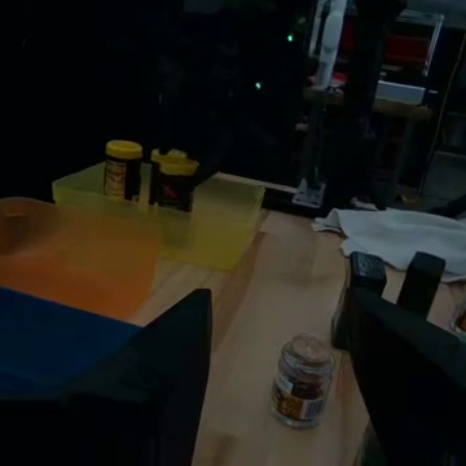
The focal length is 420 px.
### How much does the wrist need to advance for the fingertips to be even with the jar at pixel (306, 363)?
15.6 cm

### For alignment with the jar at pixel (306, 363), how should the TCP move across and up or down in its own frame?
right by 3.4 cm, then down by 13.3 cm

